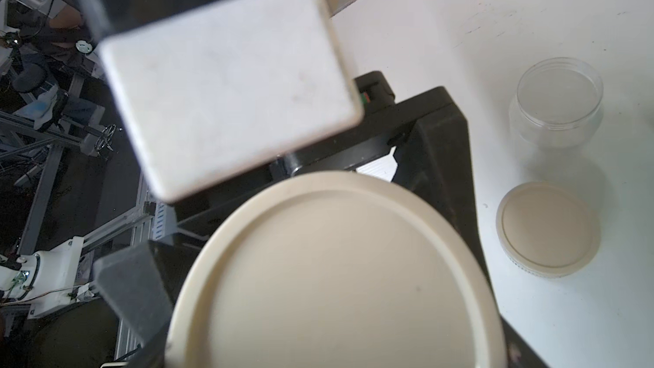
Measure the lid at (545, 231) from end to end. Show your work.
Physical size ≈ 7.7 cm
Edge pixels: (521, 266), (571, 194)
Apparent size = √((571 − 521)² + (266 − 194)²) = 88 px
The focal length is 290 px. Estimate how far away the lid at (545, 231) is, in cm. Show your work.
Depth = focal length × physical size ÷ apparent size = 290 × 7.7 ÷ 88 = 25.4 cm
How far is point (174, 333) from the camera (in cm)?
7.5
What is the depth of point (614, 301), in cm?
28.1
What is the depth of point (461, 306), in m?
0.078
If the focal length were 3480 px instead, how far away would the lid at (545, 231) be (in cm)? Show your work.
Depth = focal length × physical size ÷ apparent size = 3480 × 7.7 ÷ 88 = 304.5 cm
